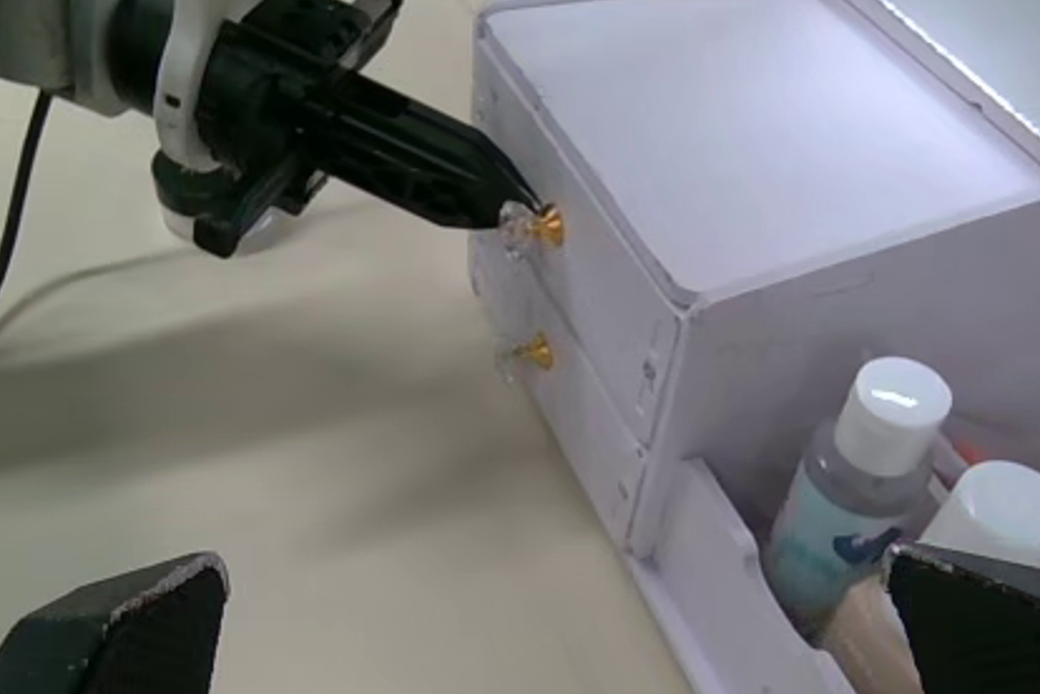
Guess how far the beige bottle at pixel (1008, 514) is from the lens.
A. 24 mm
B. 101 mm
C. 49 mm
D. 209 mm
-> D
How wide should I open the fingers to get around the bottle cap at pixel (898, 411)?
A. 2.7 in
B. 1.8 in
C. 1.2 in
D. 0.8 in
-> D
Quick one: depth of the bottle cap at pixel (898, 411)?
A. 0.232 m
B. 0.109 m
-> A
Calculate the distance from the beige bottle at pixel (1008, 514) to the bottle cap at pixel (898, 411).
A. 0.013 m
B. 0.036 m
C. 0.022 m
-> B
